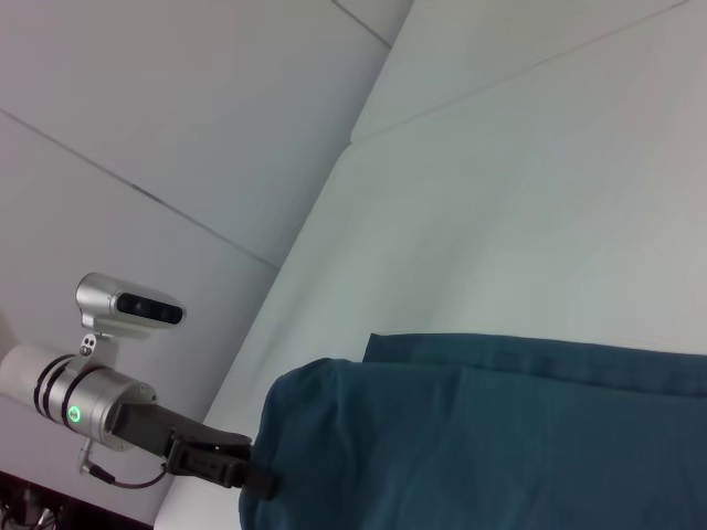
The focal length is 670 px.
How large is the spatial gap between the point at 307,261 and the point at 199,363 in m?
0.310

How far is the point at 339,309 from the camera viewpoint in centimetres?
75.8

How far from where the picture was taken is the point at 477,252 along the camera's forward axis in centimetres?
55.9

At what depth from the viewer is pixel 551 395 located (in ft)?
1.309

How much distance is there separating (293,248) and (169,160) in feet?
0.794

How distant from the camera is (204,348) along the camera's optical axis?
3.700 feet

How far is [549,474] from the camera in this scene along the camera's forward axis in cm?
37.1

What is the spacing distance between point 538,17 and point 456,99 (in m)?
0.121

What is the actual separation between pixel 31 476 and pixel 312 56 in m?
0.781

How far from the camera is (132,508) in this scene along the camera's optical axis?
1.052 m

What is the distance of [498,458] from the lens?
0.410m

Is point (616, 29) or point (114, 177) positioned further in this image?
point (114, 177)

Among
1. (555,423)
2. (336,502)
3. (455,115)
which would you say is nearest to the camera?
(555,423)

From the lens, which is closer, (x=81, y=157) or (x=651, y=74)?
(x=651, y=74)

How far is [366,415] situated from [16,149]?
28.88 inches

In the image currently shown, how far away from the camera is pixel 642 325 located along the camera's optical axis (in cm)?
37.7

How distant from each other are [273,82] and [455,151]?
0.511m

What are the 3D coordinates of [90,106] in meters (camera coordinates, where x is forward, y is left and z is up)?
(1.020, 0.407, 0.246)

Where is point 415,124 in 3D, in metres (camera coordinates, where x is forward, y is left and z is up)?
(0.828, -0.070, 0.179)

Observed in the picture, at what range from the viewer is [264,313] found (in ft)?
3.371

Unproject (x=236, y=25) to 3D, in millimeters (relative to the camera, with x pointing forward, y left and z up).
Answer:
(1067, 194, 385)

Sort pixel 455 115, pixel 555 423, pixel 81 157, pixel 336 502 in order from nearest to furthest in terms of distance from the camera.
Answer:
pixel 555 423 → pixel 336 502 → pixel 455 115 → pixel 81 157
